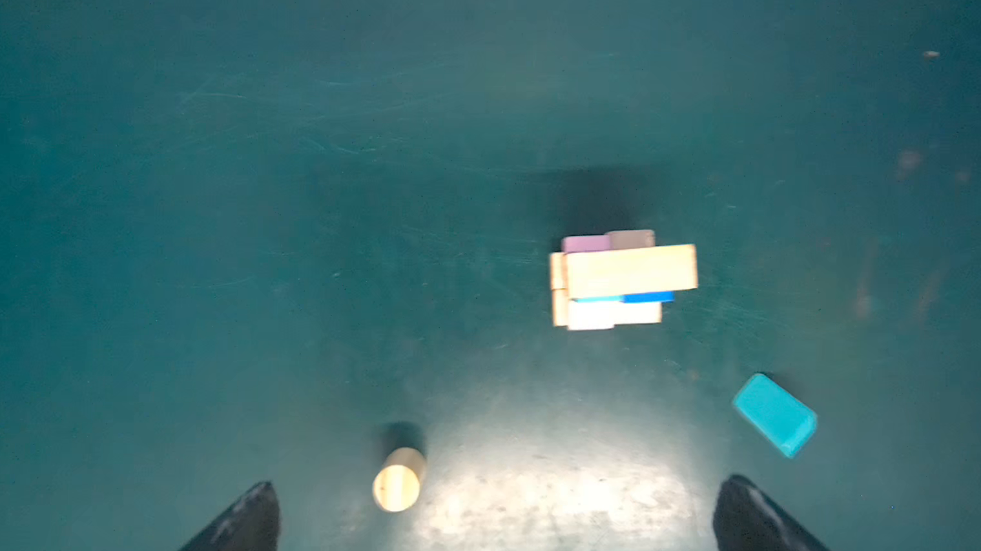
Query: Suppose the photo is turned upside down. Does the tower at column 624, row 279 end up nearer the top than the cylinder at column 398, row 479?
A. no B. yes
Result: A
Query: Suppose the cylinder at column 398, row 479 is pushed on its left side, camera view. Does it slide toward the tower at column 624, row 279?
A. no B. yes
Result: B
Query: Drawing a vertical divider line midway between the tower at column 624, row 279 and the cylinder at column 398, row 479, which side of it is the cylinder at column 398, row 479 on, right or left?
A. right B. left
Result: B
